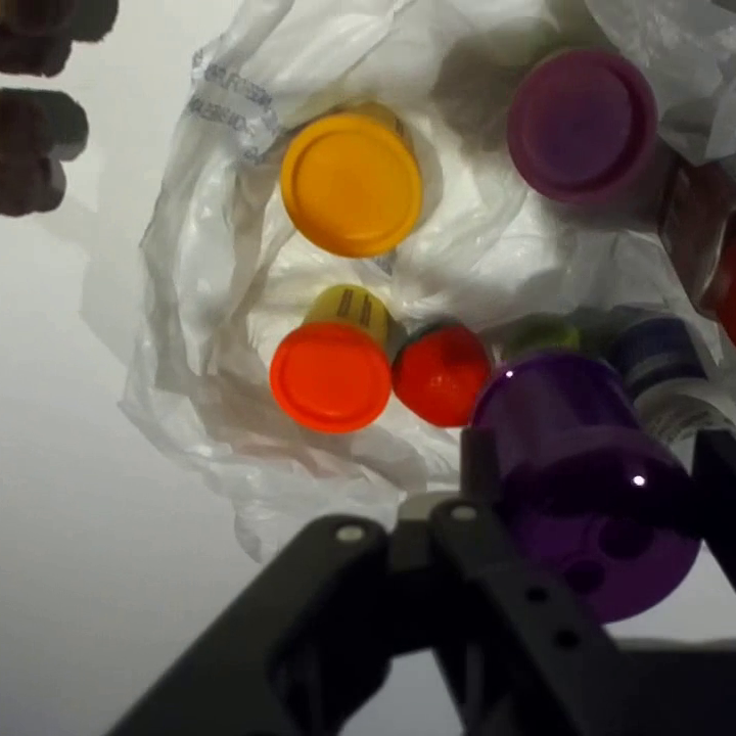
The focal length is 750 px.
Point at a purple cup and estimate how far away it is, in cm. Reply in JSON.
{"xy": [579, 456], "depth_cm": 14.6}
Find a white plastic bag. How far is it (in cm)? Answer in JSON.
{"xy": [493, 264], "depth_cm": 33.3}
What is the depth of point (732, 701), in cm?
8.7
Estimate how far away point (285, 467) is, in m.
0.31
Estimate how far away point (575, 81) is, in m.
0.25
